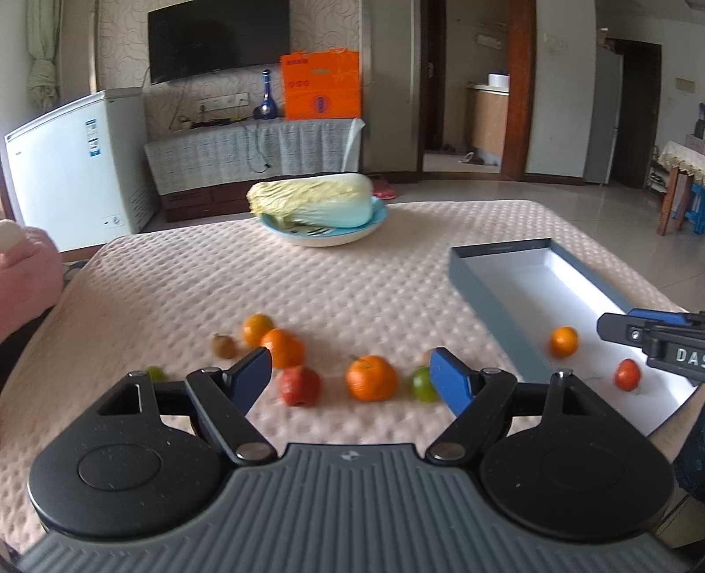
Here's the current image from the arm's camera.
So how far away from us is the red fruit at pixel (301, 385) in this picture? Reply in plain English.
The red fruit at pixel (301, 385) sits 24 cm from the camera.
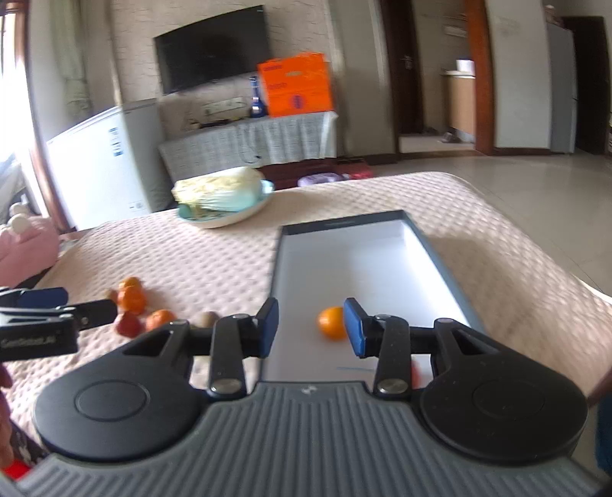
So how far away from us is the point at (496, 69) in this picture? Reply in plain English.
The point at (496, 69) sits 178 cm from the camera.
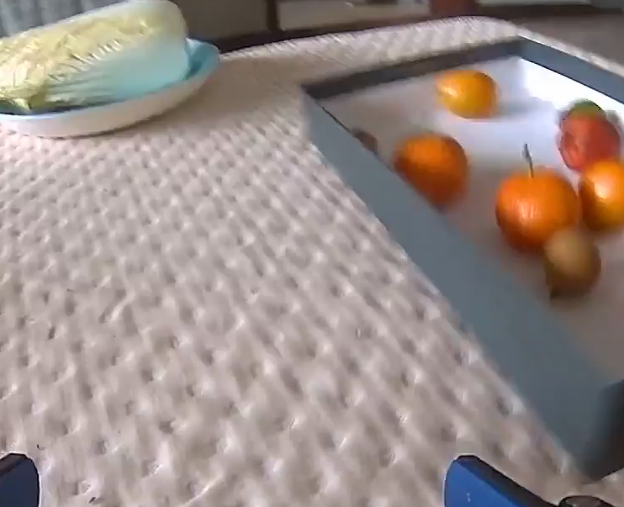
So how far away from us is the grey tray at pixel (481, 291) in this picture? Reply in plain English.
The grey tray at pixel (481, 291) sits 24 cm from the camera.
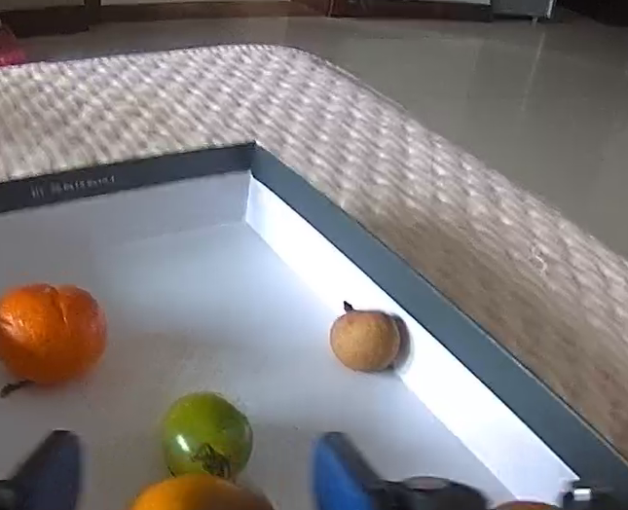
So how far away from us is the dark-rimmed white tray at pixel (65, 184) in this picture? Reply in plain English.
The dark-rimmed white tray at pixel (65, 184) sits 30 cm from the camera.
